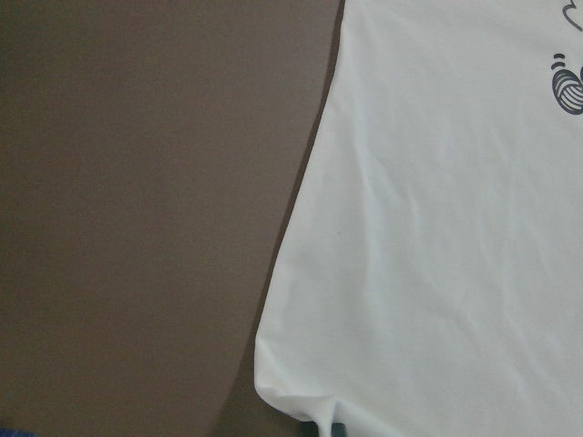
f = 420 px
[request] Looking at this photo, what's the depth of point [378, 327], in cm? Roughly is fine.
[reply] ~20 centimeters.
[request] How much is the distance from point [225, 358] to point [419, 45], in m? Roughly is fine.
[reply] ~0.19 meters.
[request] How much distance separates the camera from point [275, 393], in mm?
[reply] ~180 millimeters.
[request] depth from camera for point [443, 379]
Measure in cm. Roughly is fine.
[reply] ~21 centimeters.
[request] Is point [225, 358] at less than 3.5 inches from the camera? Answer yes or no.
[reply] No.
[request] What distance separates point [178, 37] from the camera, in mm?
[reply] ~191 millimeters.
